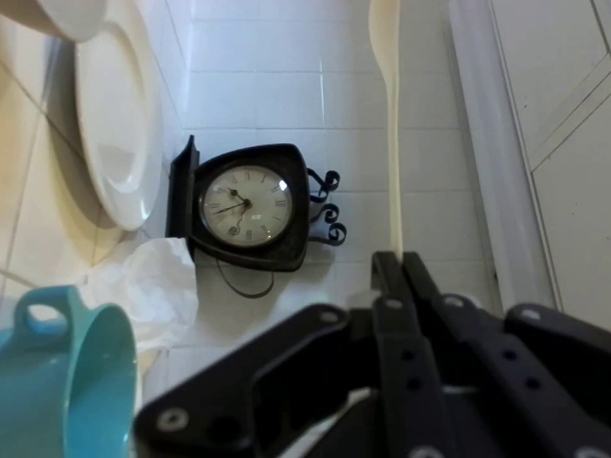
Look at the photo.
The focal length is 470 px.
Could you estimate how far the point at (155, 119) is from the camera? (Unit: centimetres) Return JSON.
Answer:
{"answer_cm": 51.0}
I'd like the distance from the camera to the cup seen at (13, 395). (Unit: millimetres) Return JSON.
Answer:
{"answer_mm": 207}
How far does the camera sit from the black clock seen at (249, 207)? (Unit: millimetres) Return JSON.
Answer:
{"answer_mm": 670}
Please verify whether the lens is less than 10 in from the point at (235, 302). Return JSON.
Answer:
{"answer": false}
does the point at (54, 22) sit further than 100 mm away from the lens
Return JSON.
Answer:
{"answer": true}
